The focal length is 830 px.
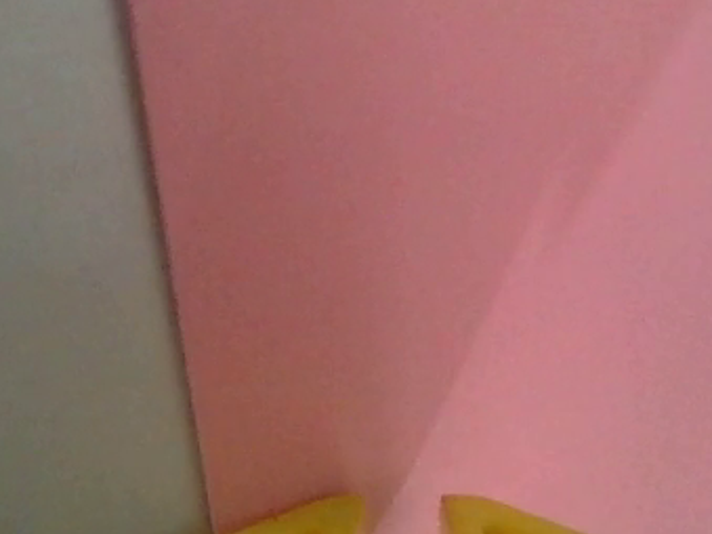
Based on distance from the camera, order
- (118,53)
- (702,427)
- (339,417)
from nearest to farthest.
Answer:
(118,53) < (339,417) < (702,427)

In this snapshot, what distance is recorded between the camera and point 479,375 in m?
0.103

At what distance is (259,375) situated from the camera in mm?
83

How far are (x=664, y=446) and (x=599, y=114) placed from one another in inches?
2.42

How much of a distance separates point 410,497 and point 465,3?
0.058m

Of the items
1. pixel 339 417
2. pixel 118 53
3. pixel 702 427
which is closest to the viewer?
pixel 118 53

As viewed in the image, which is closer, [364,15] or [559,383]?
[364,15]

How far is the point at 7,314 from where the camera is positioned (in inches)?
2.62

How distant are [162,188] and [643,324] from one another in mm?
80

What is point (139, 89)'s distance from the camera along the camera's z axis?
0.224 feet

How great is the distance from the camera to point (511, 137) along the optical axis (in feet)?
0.315

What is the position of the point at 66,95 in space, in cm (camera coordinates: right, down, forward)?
(-2.3, -1.3, 6.5)

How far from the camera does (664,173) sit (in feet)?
0.384

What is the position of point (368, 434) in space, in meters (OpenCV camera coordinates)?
(0.002, 0.019, 0.094)

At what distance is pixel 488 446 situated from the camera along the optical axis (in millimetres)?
108

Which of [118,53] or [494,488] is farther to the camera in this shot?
[494,488]

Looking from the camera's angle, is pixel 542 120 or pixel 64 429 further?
pixel 542 120

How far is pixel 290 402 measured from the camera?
8.6 cm

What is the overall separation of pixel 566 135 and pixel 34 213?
6.4cm

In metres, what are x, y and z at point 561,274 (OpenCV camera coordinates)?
(0.027, 0.001, 0.108)

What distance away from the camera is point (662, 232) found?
120mm
